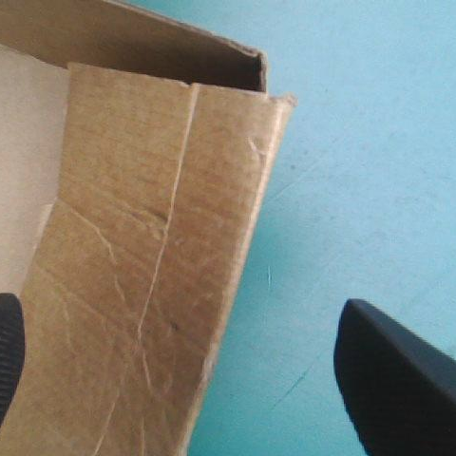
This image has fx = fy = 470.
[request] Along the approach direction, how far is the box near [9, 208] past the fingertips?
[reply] 0.121 m
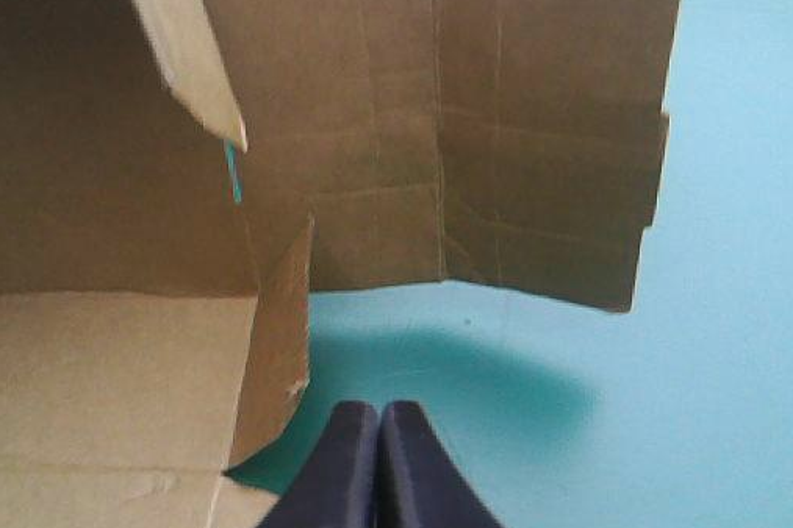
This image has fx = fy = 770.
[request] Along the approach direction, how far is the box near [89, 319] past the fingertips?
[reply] 0.279 m
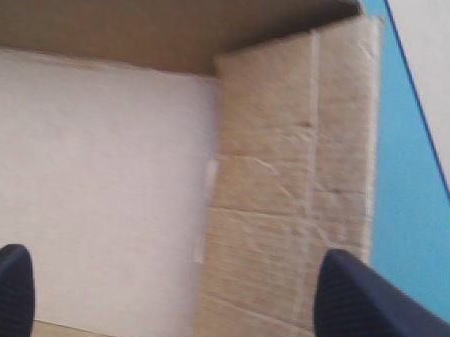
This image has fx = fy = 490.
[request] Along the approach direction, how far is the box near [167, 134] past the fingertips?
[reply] 0.211 m
